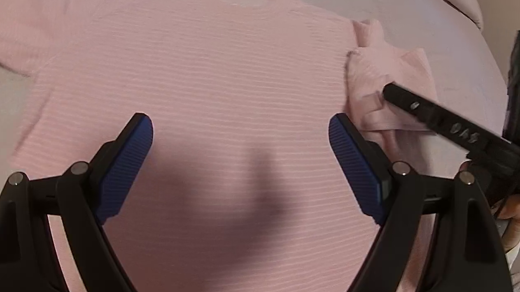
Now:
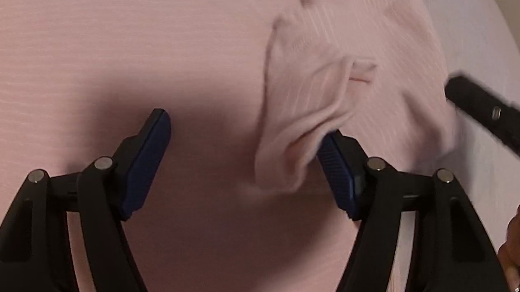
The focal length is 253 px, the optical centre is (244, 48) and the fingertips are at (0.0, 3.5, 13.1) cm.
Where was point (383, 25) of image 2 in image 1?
[399, 64]
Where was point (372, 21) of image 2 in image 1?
[394, 61]
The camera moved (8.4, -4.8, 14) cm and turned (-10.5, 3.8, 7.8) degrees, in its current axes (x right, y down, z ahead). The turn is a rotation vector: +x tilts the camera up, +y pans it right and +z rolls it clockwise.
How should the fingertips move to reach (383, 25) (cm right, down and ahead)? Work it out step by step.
In image 1: (399, 64)
Lens distortion: large, but it has little effect on this depth
Without the rotation = (399, 64) rotated by (10.5, -3.8, -7.8) degrees = (376, -2)
Parallax in y = -2 - 25 = -27 px
Pixels from centre = -2 - 48 = -50 px
Depth = (focal length * move down - pixels from centre * move ahead) / parallax = (253 * (-4.8) - (-50) * 14) / (-27) = (-1214.4 - (-700)) / (-27) = -514.4 / (-27) = 19.1 cm
Right of the camera ≈ 11.7 cm
Down from the camera ≈ -1.9 cm
From the fingertips = (right, down, depth) - fingertips = (11.7, -1.9, 19.1) - (0.0, 3.5, 13.1) = (11.7, -5.4, 6.0) cm
If I closed now, would that point be between the fingertips? no
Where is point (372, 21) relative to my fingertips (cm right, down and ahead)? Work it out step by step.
In image 1: (394, 61)
Lens distortion: large, but it has little effect on this depth
Without the rotation = (394, 61) rotated by (10.5, -3.8, -7.8) degrees = (371, -4)
Parallax in y = -4 - 21 = -25 px
Pixels from centre = -4 - 48 = -52 px
Depth = (focal length * move down - pixels from centre * move ahead) / parallax = (253 * (-4.8) - (-52) * 14) / (-25) = (-1214.4 - (-728)) / (-25) = -486.4 / (-25) = 19.5 cm
Right of the camera ≈ 10.9 cm
Down from the camera ≈ -2.3 cm
From the fingertips = (right, down, depth) - fingertips = (10.9, -2.3, 19.5) - (0.0, 3.5, 13.1) = (10.9, -5.8, 6.4) cm
If I closed now, would that point be between the fingertips? no
